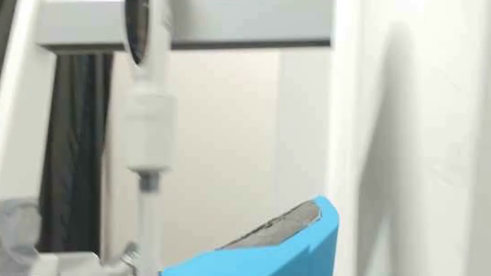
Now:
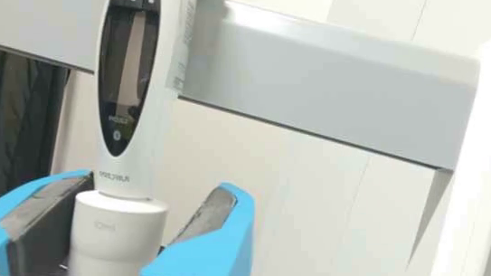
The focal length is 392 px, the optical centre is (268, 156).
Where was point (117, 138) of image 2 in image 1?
[140, 51]
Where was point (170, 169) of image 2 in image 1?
[204, 202]
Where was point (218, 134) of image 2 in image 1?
[238, 161]
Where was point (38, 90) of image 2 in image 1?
[84, 161]
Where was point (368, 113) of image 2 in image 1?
[279, 21]
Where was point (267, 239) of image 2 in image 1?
[279, 195]
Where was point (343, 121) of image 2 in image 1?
[266, 30]
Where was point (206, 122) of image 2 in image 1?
[226, 153]
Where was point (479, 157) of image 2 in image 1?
[343, 24]
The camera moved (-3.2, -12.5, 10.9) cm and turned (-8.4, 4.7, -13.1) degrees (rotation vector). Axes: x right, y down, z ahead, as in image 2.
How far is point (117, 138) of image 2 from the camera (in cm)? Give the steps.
In image 1: (140, 51)
Lens distortion: small
Without the rotation = (140, 51) rotated by (8.4, -4.7, 13.1) degrees = (132, -51)
Parallax in y = -51 − 138 = -189 px
Pixels from centre = -51 − 156 = -207 px
Depth = (focal length × move down − pixels from centre × move ahead) / parallax = (392 × (-12.5) − (-207) × 10.9) / (-189) = (-4900 − (-2256.3)) / (-189) = -2643.7 / (-189) = 14.0 cm
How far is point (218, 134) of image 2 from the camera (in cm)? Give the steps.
In image 1: (238, 161)
Lens distortion: small
Without the rotation = (238, 161) rotated by (8.4, -4.7, 13.1) degrees = (211, 93)
Parallax in y = 93 − 134 = -41 px
Pixels from centre = 93 − 156 = -63 px
Depth = (focal length × move down − pixels from centre × move ahead) / parallax = (392 × (-12.5) − (-63) × 10.9) / (-41) = (-4900 − (-686.7)) / (-41) = -4213.3 / (-41) = 102.8 cm
